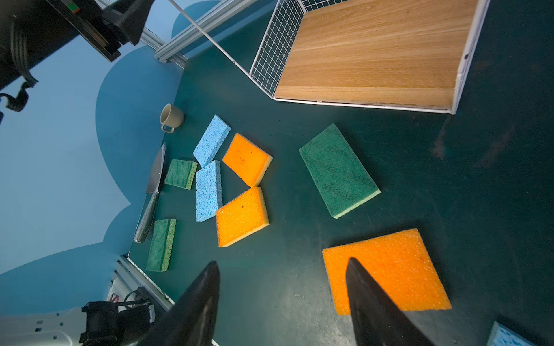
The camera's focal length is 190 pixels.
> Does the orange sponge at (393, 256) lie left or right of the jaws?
right
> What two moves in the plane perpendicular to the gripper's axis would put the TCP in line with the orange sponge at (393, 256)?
13.0 cm to the right and 9.8 cm down
